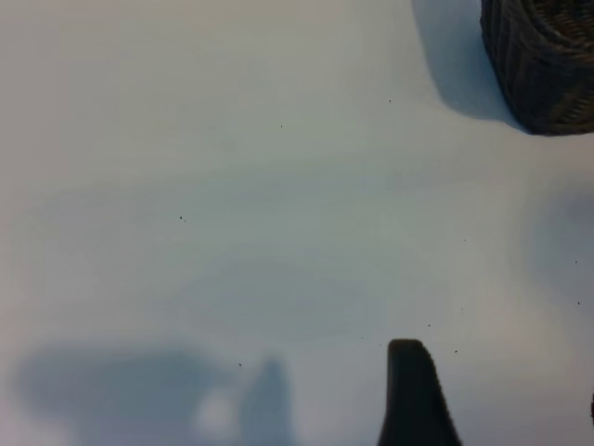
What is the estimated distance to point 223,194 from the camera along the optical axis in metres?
0.258

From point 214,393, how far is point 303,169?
123 mm

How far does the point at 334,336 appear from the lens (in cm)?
22.9

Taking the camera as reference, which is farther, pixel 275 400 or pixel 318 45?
pixel 318 45

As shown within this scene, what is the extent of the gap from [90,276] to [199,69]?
0.138 metres

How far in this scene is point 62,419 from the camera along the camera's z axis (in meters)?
0.210

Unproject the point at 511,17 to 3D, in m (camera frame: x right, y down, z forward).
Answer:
(0.108, -0.100, 0.251)

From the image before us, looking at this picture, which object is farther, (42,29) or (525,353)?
(42,29)

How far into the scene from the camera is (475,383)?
0.221 meters

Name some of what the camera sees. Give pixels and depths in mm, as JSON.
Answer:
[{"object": "basket", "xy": [543, 66], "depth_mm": 241}]

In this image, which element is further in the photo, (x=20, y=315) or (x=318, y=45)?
(x=318, y=45)

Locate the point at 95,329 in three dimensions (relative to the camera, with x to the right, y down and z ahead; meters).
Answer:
(-0.097, 0.056, 0.226)

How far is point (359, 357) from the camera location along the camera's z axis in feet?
0.738

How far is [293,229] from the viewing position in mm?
251

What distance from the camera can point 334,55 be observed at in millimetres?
302

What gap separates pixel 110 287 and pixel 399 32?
0.762ft

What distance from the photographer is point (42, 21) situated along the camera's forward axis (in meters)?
0.308

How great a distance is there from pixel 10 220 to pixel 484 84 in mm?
280
